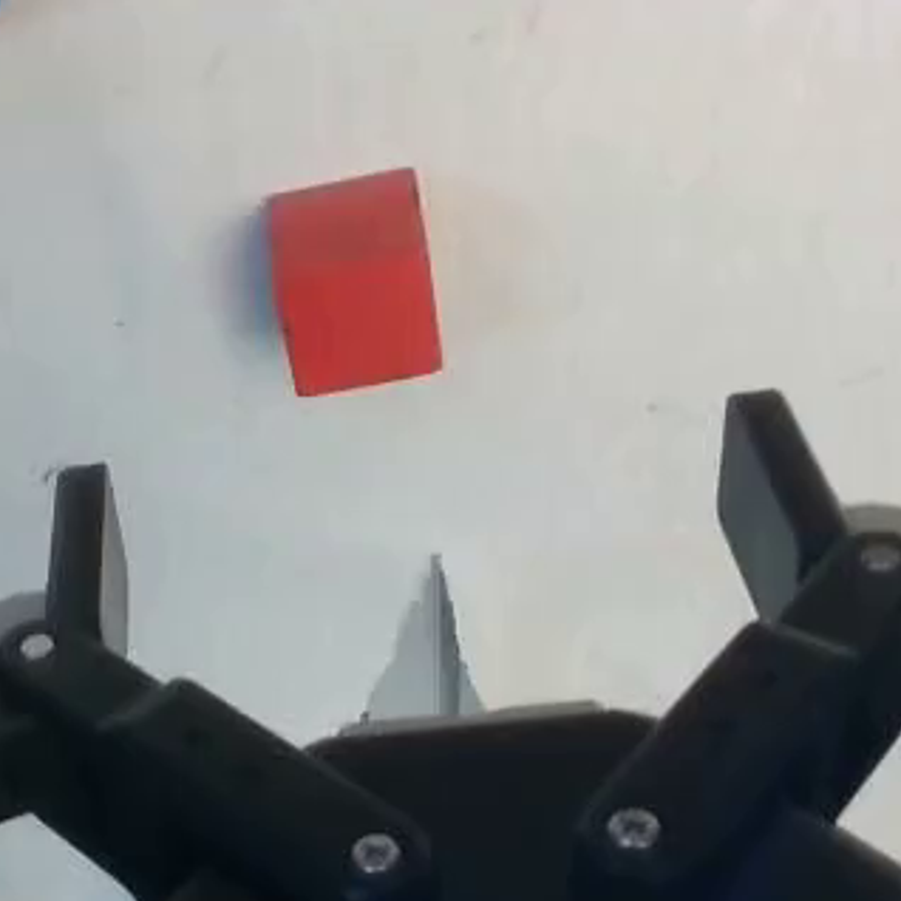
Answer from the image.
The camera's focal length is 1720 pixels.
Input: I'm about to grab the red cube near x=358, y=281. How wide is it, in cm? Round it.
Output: Just about 5 cm.
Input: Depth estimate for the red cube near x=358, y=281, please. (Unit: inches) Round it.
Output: That's 21 in.
